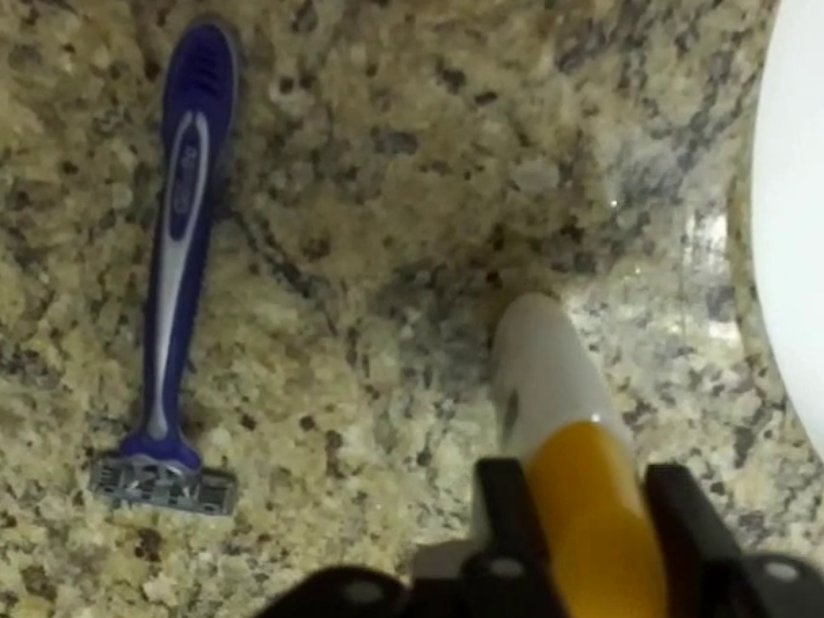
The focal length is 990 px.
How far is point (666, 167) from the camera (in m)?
0.241
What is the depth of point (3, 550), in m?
0.290
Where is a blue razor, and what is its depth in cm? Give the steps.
Position in the image: (153, 473)
Opposite edges: (163, 505), (166, 73)
Span in pixels = sqrt((166 - 163)^2 + (505 - 73)^2) = 432 px
Actual span ≈ 11.1 cm
Depth = focal length * actual span / span in pixels = 990 * 11.1 / 432 = 25.4 cm
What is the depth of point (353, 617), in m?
0.115
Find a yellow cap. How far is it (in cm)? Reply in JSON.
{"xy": [606, 554], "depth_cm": 14.9}
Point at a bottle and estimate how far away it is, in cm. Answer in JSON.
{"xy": [563, 428], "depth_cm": 17.8}
